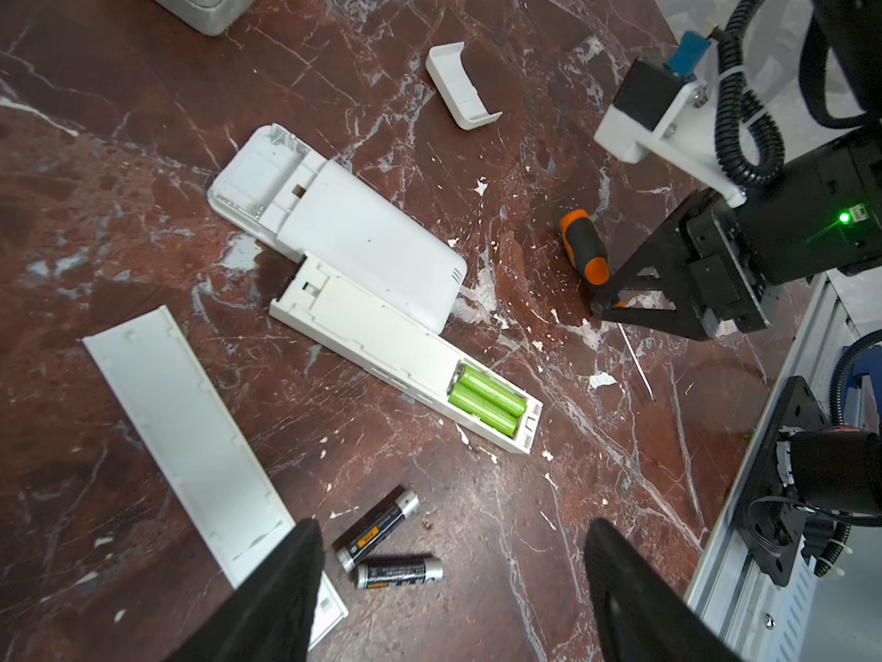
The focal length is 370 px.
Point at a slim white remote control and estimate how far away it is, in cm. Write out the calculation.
Location: (387, 337)
Edges: (290, 284), (533, 439)
Apparent size = sqrt((533 - 290)**2 + (439 - 284)**2) = 288 px
Real size ~ 14.9 cm
Distance = focal length * real size / apparent size = 370 * 14.9 / 288 = 19.1 cm
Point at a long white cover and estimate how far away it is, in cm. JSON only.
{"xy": [186, 435], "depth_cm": 15.5}
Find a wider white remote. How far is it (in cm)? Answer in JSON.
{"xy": [364, 240], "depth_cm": 19.6}
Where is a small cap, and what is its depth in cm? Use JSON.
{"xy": [461, 86], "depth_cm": 27.1}
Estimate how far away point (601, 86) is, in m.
0.362
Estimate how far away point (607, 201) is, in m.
0.328
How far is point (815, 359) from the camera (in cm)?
44.8
